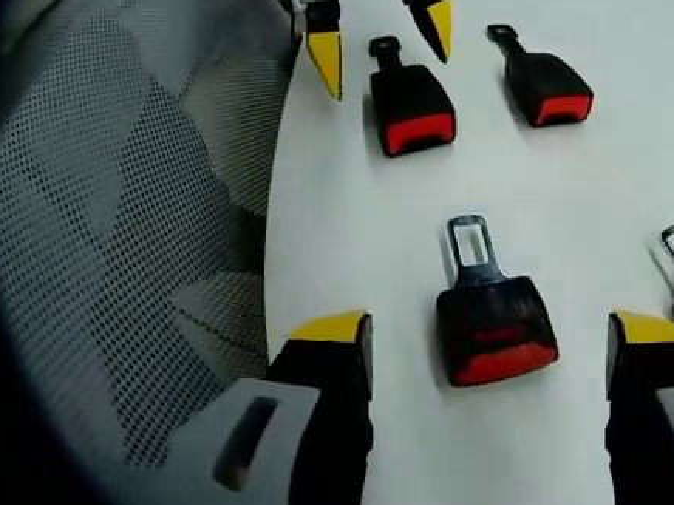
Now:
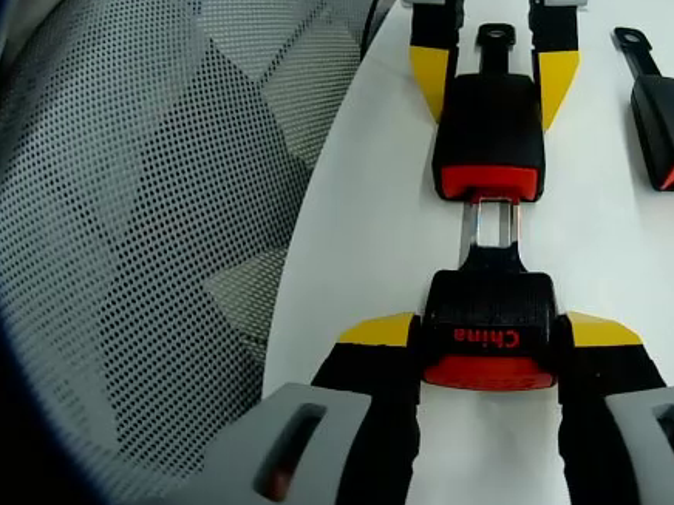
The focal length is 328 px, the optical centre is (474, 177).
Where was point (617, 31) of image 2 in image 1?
[489, 28]
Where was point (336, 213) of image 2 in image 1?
[301, 184]
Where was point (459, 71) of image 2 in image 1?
[372, 72]
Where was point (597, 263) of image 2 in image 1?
[501, 178]
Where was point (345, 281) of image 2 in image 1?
[321, 228]
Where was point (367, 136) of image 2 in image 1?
[311, 127]
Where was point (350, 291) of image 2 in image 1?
[327, 233]
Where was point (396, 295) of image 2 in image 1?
[364, 227]
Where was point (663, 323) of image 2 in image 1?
[563, 209]
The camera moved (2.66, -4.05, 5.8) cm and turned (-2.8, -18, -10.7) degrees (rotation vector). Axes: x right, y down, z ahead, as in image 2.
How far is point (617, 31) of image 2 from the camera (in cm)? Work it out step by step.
In image 1: (489, 28)
Lens distortion: too large to triangulate
Depth by eye ≈ 23.6 cm
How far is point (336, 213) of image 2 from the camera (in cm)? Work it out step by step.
In image 1: (301, 184)
Lens distortion: too large to triangulate
Depth by eye ≈ 16.3 cm
